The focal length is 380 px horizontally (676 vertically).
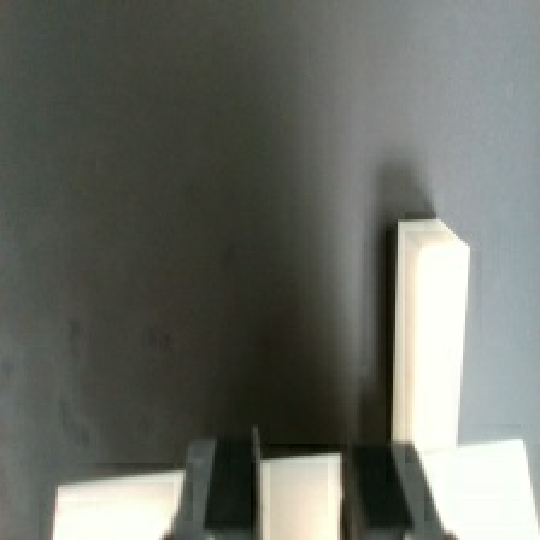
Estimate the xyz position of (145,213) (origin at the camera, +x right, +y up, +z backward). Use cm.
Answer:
(-6.3, 1.5, -18.9)

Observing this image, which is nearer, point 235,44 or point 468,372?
point 235,44

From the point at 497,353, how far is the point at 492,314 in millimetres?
13

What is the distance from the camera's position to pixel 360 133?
186mm

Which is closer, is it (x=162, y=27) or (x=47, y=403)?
(x=162, y=27)

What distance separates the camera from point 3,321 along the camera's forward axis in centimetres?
19.5

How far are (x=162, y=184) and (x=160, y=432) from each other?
77 mm

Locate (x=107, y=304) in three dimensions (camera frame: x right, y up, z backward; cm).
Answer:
(-8.5, -1.1, -19.6)

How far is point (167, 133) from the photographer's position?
18.3cm

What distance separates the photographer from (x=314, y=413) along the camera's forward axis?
20.9 centimetres

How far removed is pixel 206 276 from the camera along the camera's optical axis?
0.20m

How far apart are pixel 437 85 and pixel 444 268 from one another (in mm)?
52

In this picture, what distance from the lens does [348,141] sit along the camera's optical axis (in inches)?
7.33

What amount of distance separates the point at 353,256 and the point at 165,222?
3.77 inches

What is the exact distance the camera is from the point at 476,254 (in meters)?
0.20

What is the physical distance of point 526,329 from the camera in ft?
0.67

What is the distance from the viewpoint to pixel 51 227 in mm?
189

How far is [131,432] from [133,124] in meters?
0.09

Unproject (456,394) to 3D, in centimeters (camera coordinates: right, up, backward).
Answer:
(8.5, -3.4, -17.7)

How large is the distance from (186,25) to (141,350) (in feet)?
0.31
